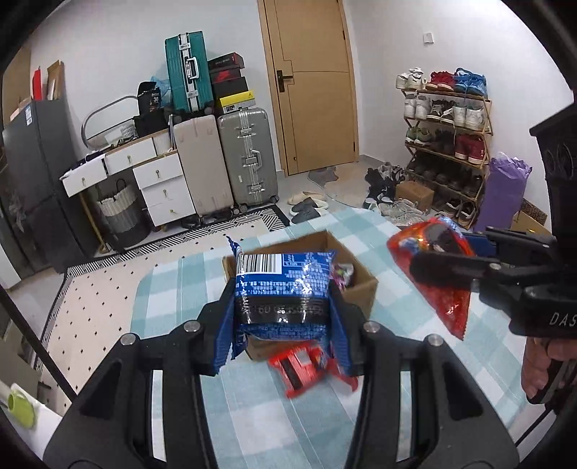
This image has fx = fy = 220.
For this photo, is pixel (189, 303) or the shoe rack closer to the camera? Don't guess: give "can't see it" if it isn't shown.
In the depth comparison of pixel (189, 303) and the shoe rack, the closer one is pixel (189, 303).
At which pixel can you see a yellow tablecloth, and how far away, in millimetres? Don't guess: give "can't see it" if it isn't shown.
can't see it
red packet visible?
Yes
